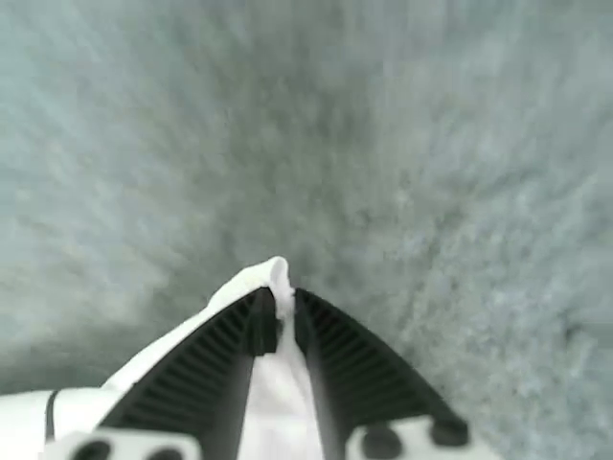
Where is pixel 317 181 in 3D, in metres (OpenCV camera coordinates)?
(0.005, -0.018, 0.153)

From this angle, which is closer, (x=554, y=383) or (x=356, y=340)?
(x=356, y=340)

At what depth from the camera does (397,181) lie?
0.496ft

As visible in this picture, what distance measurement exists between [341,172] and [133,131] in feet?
0.25

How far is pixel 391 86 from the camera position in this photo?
0.479 ft

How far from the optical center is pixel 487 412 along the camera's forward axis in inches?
6.35

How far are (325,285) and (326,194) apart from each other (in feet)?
0.11

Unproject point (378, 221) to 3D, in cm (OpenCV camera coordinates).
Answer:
(2.6, -0.3, 15.4)

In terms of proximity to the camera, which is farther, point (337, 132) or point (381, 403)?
point (337, 132)

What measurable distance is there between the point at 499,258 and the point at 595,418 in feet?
0.23

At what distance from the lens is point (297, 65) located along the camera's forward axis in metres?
0.15

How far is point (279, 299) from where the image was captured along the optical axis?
138 millimetres

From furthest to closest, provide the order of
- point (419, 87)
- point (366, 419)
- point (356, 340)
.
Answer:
1. point (419, 87)
2. point (356, 340)
3. point (366, 419)

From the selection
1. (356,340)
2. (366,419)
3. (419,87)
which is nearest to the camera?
(366,419)

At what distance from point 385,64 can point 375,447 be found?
118mm

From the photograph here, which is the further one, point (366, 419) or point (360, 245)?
point (360, 245)

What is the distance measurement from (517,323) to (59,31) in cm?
19.1

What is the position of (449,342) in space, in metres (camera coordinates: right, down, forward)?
(0.053, 0.041, 0.159)

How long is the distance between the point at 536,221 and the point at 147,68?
14.5 cm

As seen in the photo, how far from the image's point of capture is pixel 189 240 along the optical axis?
0.522ft

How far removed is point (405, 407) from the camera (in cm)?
8.2

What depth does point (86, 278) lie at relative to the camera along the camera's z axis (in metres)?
0.16

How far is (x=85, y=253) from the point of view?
16.3 centimetres
